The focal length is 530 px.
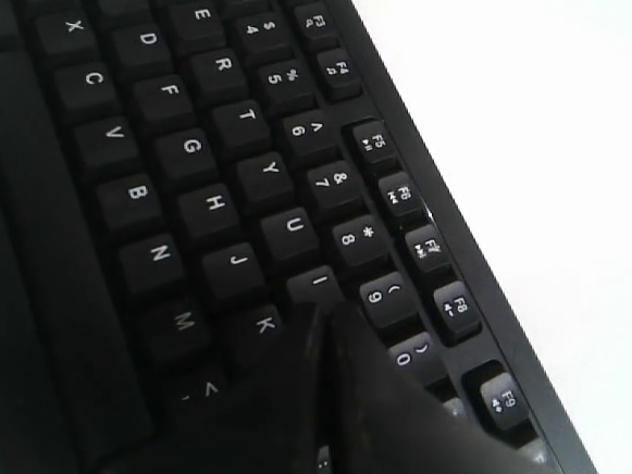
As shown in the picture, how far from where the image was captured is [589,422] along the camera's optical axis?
0.612ft

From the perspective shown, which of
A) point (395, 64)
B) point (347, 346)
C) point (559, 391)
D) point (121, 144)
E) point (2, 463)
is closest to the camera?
point (347, 346)

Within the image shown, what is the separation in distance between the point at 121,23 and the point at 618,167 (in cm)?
20.0

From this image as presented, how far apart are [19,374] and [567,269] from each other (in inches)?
7.19

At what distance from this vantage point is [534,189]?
0.694ft

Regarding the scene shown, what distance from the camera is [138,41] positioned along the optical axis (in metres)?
0.163

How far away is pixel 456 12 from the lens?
231 mm

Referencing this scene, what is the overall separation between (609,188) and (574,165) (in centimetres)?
1.7

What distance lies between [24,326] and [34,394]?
0.017 metres

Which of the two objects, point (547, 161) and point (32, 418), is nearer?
point (32, 418)

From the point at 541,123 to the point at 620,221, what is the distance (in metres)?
0.050

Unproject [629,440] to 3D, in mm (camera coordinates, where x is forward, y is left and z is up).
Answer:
(188, -108, -70)

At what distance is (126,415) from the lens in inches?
5.21

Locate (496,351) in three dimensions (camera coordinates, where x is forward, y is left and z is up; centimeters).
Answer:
(16.1, -5.4, -3.4)

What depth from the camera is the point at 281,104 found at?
6.63 inches

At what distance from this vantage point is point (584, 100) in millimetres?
233

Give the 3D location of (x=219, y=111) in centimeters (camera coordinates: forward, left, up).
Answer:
(16.2, 2.9, 3.8)

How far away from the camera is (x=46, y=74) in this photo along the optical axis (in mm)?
156

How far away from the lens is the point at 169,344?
139 millimetres

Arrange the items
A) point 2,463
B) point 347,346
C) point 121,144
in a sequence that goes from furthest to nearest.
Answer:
point 121,144
point 2,463
point 347,346

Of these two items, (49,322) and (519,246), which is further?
(519,246)

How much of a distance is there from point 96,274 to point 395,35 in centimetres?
15.1

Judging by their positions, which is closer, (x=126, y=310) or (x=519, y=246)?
(x=126, y=310)
